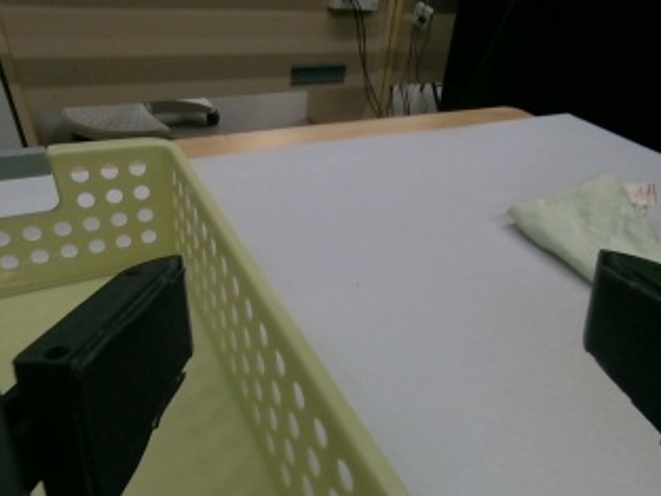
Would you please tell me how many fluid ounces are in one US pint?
16 US fluid ounces

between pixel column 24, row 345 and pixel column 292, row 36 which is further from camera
pixel column 292, row 36

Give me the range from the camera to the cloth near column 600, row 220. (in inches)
14 in

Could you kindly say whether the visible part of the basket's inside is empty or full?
It looks empty.

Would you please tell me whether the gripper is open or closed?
It is open.

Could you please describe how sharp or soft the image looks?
The image looks somewhat soft and grainy, with little fine detail.

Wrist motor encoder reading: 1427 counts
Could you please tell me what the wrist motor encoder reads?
1427 counts

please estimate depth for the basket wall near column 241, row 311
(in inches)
7 in

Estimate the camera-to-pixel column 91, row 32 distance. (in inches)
48 in

